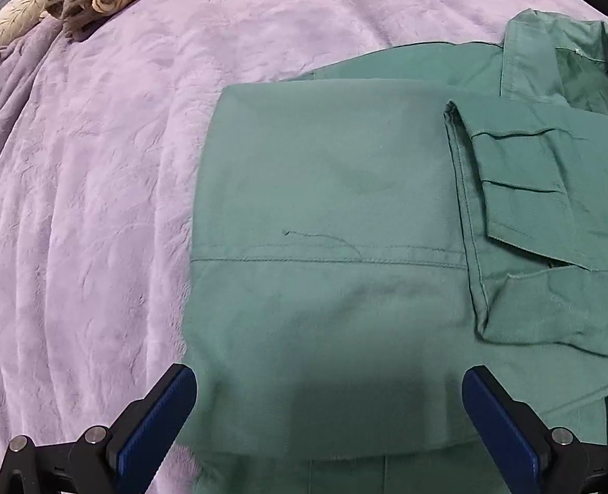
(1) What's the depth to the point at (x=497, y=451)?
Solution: 67 mm
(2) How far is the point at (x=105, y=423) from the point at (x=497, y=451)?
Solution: 218 mm
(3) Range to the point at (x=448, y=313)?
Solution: 134 mm
